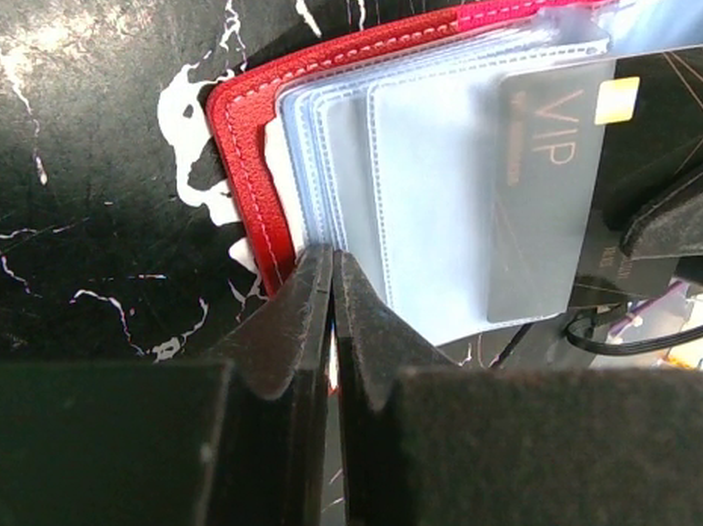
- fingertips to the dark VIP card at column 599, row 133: 70 mm
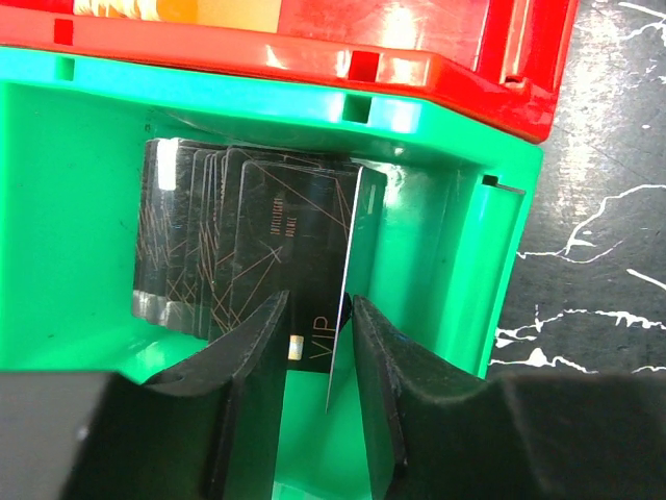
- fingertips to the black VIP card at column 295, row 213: 39 mm
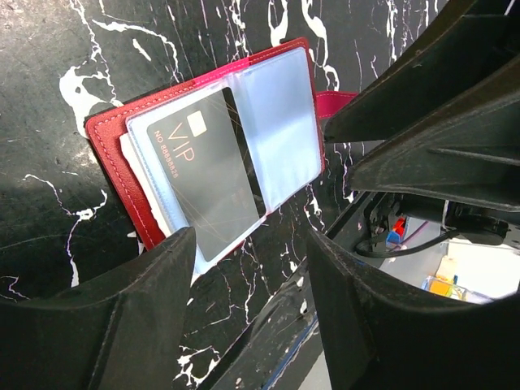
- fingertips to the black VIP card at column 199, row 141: 55 mm
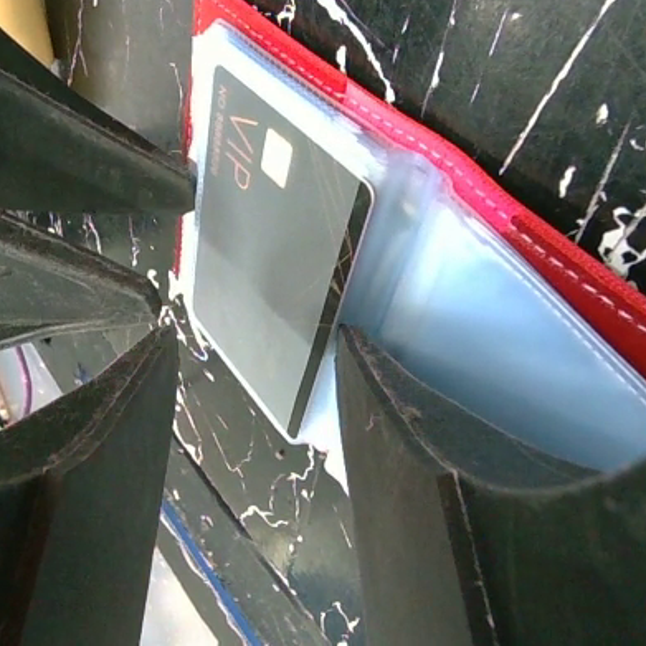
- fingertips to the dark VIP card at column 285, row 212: 31 mm
